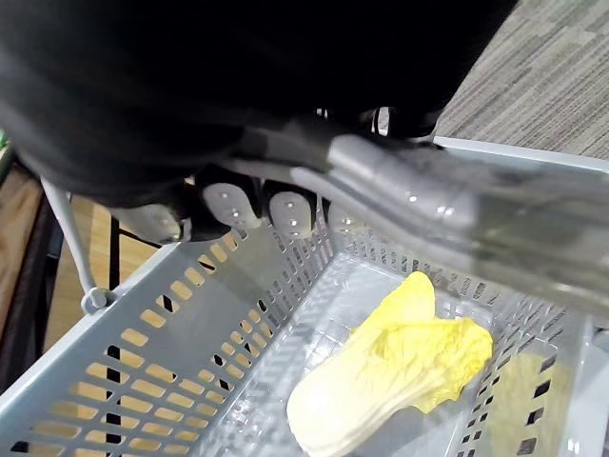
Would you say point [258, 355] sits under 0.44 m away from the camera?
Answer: Yes
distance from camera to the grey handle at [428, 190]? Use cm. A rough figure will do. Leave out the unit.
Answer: 6
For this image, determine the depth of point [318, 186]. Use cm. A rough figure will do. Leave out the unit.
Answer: 7
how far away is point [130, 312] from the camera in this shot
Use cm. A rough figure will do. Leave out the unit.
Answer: 18
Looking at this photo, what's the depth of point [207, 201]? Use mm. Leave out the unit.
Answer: 85
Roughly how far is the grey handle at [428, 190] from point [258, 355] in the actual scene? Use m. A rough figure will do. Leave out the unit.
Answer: 0.29
